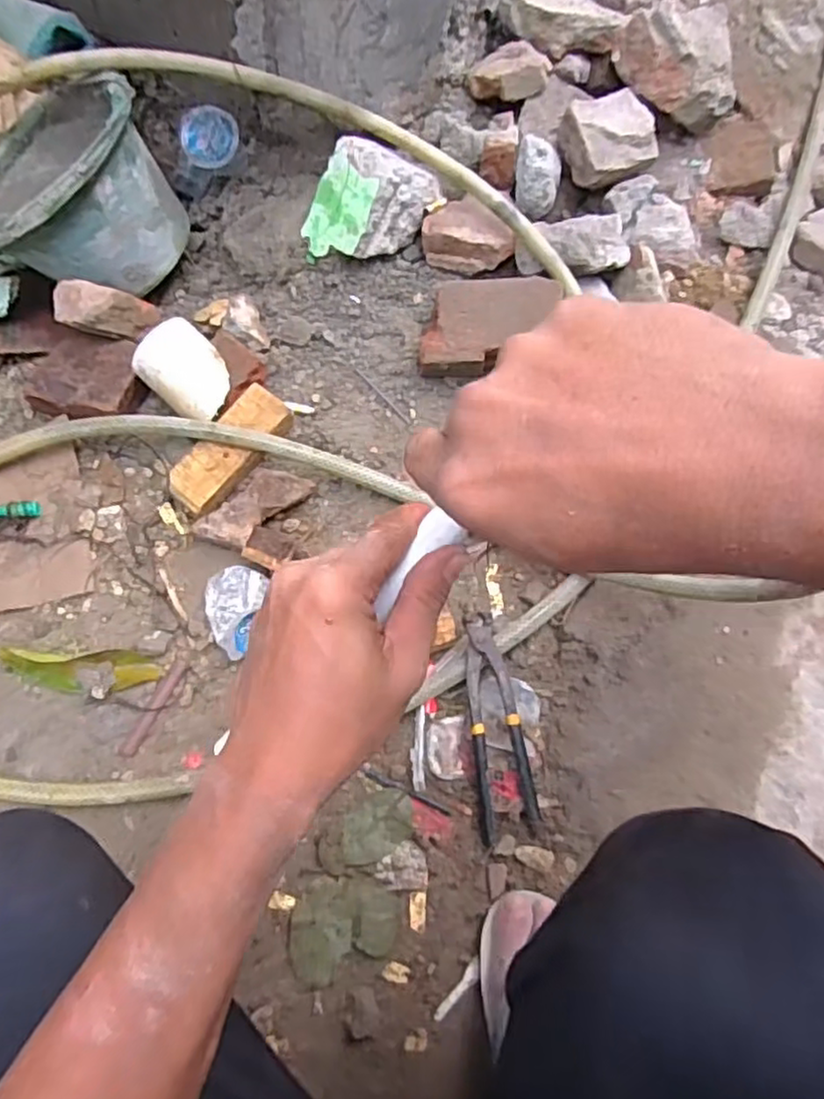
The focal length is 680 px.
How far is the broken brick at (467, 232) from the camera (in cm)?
84.9
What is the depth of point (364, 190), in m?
0.79
